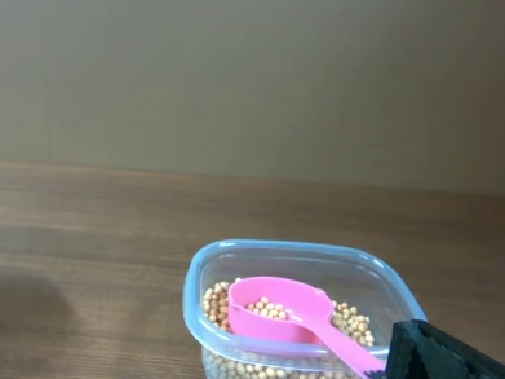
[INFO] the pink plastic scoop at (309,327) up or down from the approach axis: down
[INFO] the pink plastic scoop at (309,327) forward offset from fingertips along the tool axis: 5 inches
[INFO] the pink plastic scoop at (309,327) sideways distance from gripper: right 3 inches
